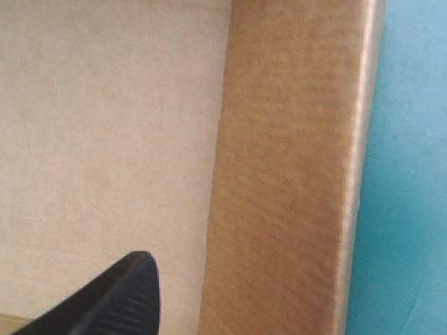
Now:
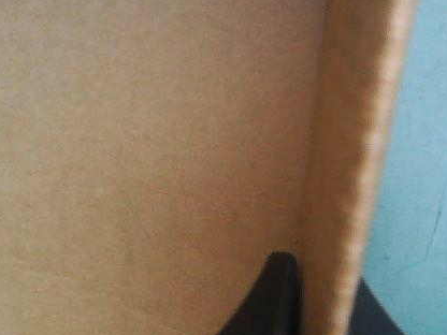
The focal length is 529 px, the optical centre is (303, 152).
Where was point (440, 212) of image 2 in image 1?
[415, 304]
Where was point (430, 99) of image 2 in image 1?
[426, 179]
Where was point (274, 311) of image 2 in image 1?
on the gripper
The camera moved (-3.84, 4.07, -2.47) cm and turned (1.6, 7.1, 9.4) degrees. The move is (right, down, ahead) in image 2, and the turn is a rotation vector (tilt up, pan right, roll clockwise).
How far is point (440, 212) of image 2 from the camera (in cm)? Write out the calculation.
In image 1: (415, 304)
Lens distortion: small
Corrected for the turn = (415, 304) rotated by (-1.6, -7.1, -9.4) degrees = (373, 302)
Parallax in y = 302 - 212 = 90 px
Pixels from centre = 302 - 152 = 150 px
Depth = (focal length * move down - pixels from centre * move ahead) / parallax = (529 * 4.07 - 150 * (-2.47)) / 90 = (2153.03 - (-370.5)) / 90 = 2523.53 / 90 = 28.0 cm
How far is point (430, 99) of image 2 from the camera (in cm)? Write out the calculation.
In image 1: (426, 179)
Lens distortion: small
Corrected for the turn = (426, 179) rotated by (-1.6, -7.1, -9.4) degrees = (363, 178)
Parallax in y = 178 - 99 = 79 px
Pixels from centre = 178 - 152 = 26 px
Depth = (focal length * move down - pixels from centre * move ahead) / parallax = (529 * 4.07 - 26 * (-2.47)) / 79 = (2153.03 - (-64.22)) / 79 = 2217.25 / 79 = 28.1 cm
